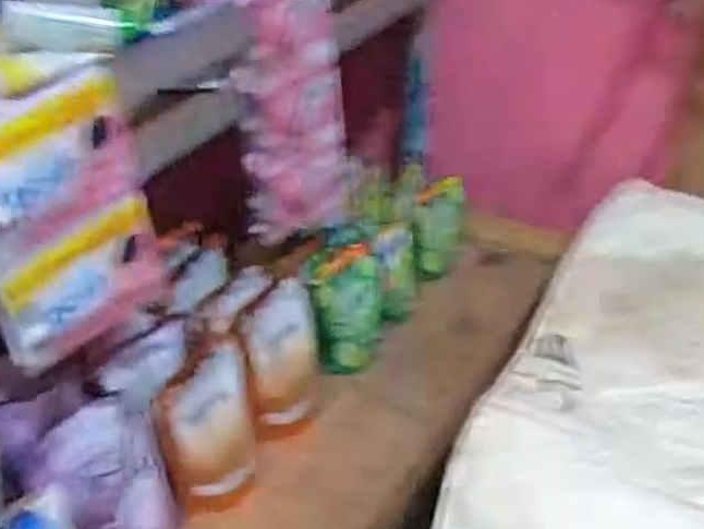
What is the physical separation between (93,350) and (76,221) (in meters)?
0.255

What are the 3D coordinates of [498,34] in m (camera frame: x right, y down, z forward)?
(0.184, -0.289, 1.059)

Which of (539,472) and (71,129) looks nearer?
(71,129)

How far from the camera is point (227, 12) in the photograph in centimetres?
69.0

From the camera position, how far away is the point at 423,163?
1.136 meters

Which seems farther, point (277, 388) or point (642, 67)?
point (642, 67)

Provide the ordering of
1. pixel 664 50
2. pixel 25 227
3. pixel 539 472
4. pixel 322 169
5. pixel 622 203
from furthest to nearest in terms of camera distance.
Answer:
pixel 664 50 > pixel 622 203 > pixel 322 169 > pixel 539 472 > pixel 25 227

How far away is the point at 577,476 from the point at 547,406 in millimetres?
67

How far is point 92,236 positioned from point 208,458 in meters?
0.294

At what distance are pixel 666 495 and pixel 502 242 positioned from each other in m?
0.526

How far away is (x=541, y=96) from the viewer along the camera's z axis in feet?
3.547

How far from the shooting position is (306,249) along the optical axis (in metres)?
0.964

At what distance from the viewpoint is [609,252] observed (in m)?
0.856

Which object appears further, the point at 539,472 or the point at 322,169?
the point at 322,169

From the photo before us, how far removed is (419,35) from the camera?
42.09 inches

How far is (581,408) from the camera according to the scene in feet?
2.437

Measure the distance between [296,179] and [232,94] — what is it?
12.1 cm

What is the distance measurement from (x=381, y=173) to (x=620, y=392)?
1.598ft

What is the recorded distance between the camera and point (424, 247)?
3.539ft

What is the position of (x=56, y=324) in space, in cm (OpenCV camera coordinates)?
(-22.0, 4.4, 59.9)

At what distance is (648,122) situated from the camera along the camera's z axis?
1056mm

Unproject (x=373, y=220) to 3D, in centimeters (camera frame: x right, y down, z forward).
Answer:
(2.7, -5.6, 107.2)

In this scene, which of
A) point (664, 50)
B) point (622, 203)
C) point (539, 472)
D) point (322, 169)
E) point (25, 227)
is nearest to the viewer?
point (25, 227)
